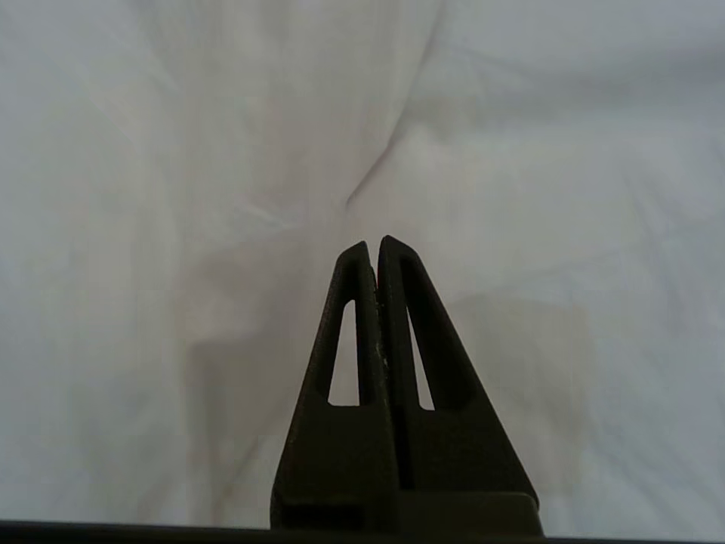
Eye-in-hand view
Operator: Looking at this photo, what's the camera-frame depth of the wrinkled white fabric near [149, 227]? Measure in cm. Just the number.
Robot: 16.6
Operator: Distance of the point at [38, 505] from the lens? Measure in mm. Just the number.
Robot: 161
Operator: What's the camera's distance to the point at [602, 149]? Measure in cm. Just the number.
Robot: 15.6
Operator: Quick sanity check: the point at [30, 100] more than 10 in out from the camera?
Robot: no
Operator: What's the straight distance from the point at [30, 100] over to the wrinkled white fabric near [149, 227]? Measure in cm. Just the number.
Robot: 5.5
